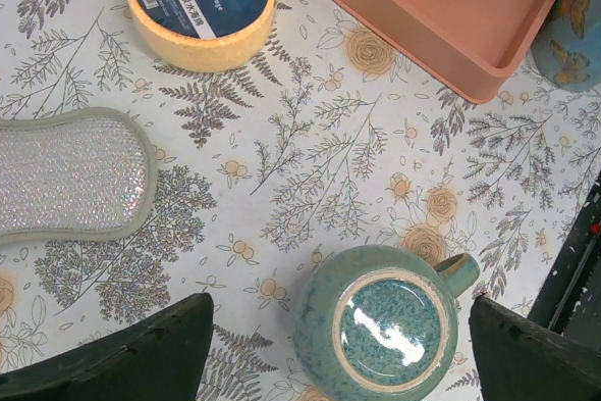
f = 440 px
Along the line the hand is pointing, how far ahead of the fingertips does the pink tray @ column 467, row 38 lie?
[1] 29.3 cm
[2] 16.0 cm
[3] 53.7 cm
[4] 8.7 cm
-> 1
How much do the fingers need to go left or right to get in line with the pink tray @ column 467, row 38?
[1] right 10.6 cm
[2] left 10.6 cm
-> 1
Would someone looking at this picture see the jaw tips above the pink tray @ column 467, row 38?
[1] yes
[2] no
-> 2
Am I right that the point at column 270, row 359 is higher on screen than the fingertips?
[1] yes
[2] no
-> 2
